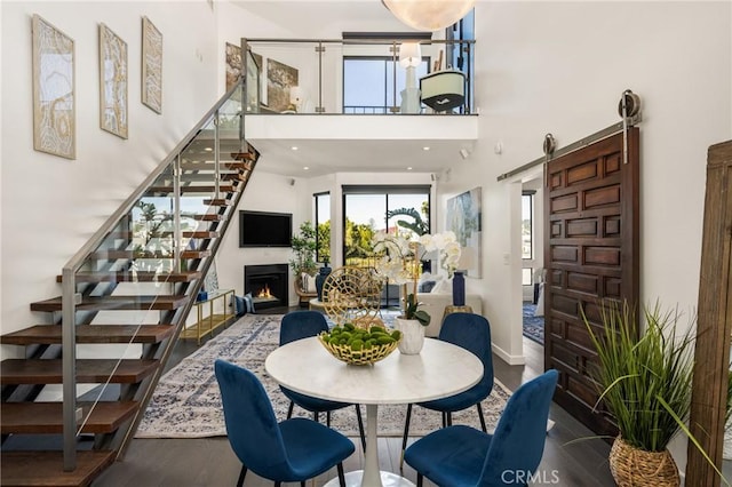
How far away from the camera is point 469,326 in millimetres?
2352

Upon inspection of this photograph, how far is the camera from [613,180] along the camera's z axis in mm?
2447

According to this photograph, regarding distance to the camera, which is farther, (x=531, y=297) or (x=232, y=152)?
(x=531, y=297)

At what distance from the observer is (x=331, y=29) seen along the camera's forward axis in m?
8.43

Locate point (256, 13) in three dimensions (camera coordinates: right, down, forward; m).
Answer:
(-2.19, -4.63, 7.62)

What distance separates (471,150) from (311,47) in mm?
4547

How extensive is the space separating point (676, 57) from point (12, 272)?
430cm

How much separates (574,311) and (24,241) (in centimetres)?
410

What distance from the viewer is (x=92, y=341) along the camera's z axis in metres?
2.31

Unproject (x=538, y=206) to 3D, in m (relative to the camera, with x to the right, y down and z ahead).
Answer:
(4.01, -0.87, 8.84)

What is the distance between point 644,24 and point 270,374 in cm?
284

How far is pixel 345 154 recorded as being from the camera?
6305 millimetres

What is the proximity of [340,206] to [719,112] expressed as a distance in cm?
668

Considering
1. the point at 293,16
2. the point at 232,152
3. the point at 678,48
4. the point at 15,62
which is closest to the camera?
the point at 678,48

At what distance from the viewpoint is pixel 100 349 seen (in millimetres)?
2373

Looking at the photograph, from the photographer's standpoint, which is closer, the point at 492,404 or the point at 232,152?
the point at 492,404

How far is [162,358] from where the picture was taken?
2781 mm

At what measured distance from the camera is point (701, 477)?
1557 mm

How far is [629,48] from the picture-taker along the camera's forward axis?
236 cm

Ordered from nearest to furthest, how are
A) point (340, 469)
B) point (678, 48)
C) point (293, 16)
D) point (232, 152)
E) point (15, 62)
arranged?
point (340, 469)
point (678, 48)
point (15, 62)
point (232, 152)
point (293, 16)

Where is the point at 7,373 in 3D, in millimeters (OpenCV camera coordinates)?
(-2176, 788, 2301)

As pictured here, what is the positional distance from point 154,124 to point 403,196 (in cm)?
514

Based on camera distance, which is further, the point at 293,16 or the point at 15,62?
the point at 293,16
